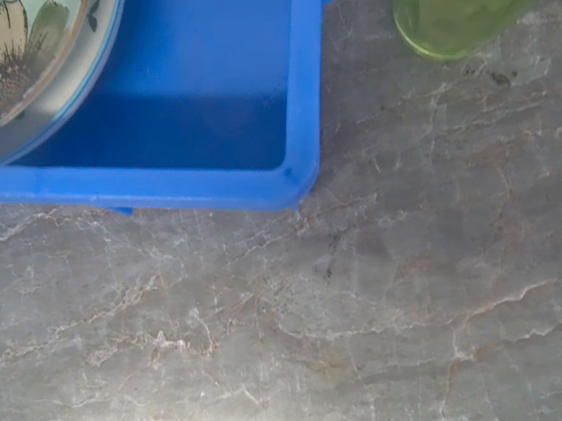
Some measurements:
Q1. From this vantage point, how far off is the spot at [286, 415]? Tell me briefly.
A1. The spot at [286, 415] sits about 23.4 cm away.

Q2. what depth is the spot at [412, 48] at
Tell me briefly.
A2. Its depth is about 25.6 cm.

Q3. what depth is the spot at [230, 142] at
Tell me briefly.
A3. Maybe 25.2 cm.

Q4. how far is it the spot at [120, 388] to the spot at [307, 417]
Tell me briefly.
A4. About 11.6 cm apart.

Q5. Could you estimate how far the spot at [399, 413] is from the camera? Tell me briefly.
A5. Depth: 23.0 cm.

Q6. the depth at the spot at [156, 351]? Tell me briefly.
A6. It's 24.4 cm away.

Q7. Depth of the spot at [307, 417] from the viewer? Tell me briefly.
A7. It's 23.3 cm away.

